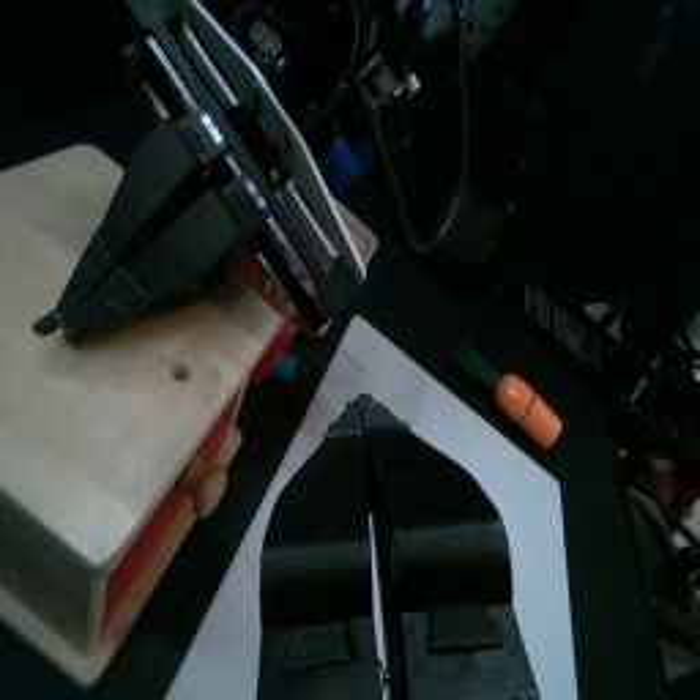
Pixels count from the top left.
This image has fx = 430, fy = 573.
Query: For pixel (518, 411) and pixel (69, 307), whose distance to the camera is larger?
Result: pixel (518, 411)
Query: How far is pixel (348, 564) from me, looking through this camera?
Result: 2.8 inches
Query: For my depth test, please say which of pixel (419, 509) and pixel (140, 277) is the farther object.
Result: pixel (140, 277)
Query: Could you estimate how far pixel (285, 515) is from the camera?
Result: 3.2 inches
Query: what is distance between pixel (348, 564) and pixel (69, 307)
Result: 6.2 inches
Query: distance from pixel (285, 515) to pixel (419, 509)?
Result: 1.0 inches
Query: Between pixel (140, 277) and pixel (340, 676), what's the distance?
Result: 6.0 inches
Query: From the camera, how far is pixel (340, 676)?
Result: 2.6 inches
